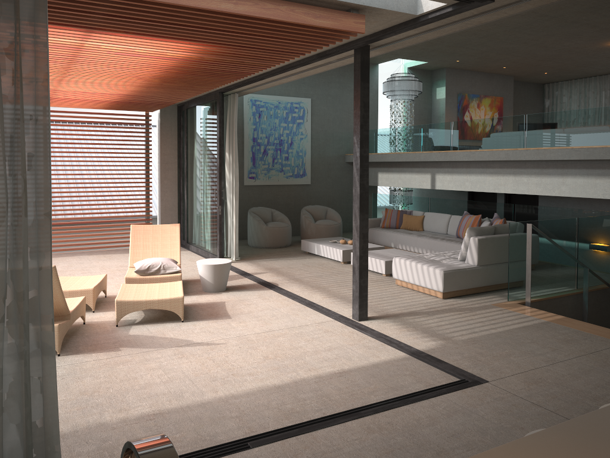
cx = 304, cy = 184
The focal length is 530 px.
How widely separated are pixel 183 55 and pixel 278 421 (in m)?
3.55

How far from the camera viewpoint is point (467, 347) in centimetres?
485

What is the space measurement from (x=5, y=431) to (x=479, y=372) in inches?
132

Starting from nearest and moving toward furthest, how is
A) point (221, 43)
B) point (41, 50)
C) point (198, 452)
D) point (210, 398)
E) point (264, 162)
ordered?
point (41, 50), point (198, 452), point (210, 398), point (221, 43), point (264, 162)

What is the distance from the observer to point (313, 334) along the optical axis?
5.28 m

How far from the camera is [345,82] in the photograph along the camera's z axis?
42.9 ft

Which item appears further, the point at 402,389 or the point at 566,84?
the point at 566,84

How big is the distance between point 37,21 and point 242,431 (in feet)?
8.60

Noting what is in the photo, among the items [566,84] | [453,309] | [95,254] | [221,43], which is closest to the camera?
[221,43]

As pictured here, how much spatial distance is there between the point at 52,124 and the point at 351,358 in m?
7.91

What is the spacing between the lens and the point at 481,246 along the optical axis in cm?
683

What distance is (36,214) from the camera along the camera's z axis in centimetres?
244

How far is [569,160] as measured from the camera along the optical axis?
820 cm

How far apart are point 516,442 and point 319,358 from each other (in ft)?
10.8

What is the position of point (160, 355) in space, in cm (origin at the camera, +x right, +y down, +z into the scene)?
(-128, 151, 468)

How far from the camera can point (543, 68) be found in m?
14.2

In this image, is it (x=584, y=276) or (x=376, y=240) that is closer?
(x=584, y=276)

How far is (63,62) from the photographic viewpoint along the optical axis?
567cm

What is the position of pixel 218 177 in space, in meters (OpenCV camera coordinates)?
(-1.46, -0.12, 8.92)

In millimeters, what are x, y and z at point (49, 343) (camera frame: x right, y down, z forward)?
(-1163, 721, 2399)

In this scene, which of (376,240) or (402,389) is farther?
(376,240)

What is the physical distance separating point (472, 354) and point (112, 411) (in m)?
3.00

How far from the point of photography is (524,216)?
376 inches
